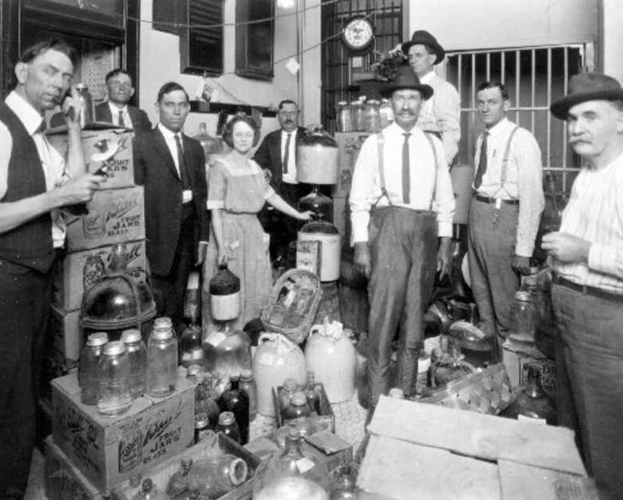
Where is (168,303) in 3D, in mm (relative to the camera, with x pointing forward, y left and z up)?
(4215, 1108, -416)

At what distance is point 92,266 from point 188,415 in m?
1.14

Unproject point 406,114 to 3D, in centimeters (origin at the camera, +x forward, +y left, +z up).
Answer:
(348, -61, 87)

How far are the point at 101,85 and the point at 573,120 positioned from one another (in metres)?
4.62

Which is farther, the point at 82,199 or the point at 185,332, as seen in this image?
the point at 185,332

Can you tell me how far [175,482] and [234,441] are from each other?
0.95 ft

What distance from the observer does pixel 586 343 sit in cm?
220

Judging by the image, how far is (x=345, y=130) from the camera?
6081 mm

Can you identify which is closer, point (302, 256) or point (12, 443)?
point (12, 443)

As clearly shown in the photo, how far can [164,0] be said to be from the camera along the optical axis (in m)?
5.69

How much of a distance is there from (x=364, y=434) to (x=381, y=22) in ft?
21.1

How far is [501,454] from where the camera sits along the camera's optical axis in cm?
125

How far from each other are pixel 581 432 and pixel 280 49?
6.82 metres

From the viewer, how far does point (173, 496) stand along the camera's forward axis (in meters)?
2.23

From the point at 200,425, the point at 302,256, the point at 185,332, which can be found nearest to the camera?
the point at 200,425

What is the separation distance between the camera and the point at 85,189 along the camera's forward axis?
2.35m

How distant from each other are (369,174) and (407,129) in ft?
1.29

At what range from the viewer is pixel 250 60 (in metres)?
7.06

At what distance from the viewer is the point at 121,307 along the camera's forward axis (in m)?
2.88

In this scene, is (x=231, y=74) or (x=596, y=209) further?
(x=231, y=74)

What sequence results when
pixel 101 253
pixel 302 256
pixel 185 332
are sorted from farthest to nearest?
pixel 302 256 > pixel 185 332 > pixel 101 253

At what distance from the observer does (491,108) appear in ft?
13.7

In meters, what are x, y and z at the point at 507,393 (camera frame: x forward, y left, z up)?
(3.17, -1.14, -0.84)
